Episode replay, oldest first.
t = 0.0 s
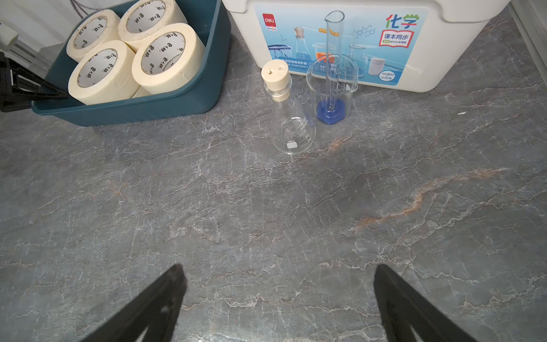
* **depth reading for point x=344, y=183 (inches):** 9.7
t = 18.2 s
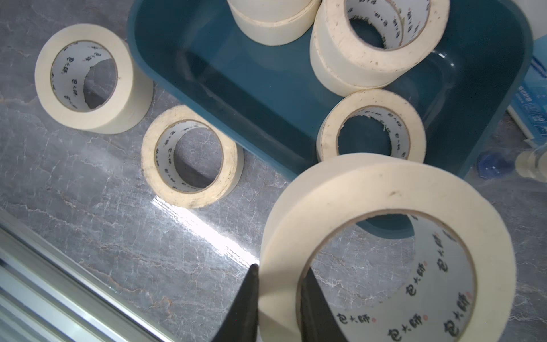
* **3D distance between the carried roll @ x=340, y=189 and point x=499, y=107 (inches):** 8.8
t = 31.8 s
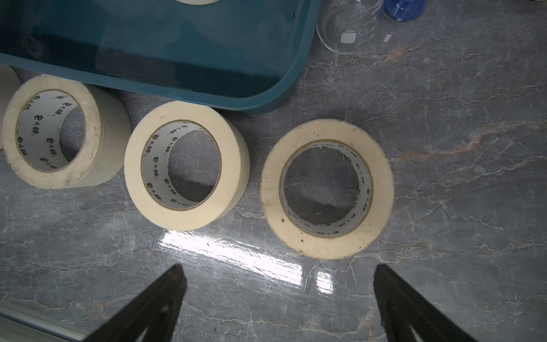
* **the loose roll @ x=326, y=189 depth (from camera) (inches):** 8.1
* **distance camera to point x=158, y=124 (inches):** 7.3
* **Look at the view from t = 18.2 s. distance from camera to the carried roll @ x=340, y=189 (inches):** 3.0
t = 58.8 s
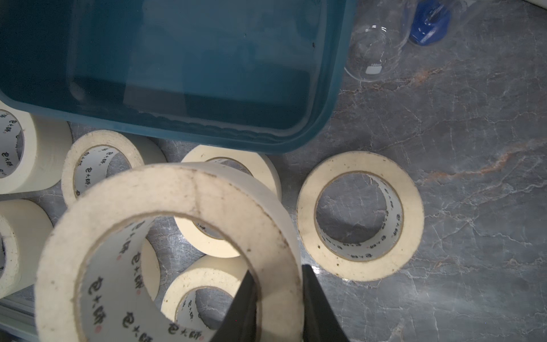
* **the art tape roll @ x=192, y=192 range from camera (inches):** 3.0
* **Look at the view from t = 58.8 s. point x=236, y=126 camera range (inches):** 9.1
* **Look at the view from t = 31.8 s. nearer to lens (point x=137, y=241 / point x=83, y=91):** point x=83, y=91
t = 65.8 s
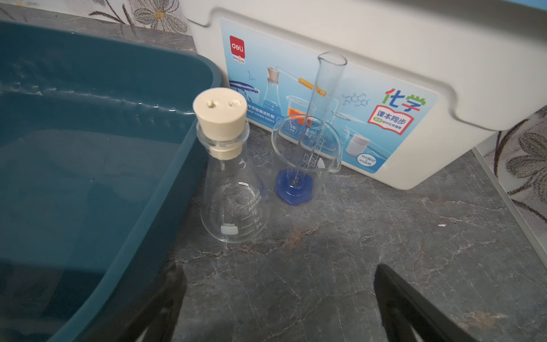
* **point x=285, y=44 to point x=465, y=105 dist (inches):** 5.3
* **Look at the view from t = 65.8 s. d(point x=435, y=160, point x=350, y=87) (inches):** 4.0
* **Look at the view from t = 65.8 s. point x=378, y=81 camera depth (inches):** 5.6
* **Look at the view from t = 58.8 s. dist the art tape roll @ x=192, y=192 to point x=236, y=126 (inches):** 6.6
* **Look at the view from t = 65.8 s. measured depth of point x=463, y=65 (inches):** 4.5
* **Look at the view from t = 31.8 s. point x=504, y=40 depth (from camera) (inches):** 7.6
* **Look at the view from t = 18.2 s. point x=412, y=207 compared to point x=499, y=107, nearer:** point x=412, y=207
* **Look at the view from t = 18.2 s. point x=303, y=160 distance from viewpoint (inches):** 10.1
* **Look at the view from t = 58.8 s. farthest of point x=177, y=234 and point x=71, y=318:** point x=177, y=234
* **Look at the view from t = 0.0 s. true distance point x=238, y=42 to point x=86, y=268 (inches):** 17.5
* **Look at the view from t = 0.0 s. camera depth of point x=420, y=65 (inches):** 8.8
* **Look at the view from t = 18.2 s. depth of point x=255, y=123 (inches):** 10.2
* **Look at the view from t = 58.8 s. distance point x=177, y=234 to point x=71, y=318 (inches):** 7.0
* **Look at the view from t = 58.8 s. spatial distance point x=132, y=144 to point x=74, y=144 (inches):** 3.1
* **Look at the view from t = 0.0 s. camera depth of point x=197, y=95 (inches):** 11.7
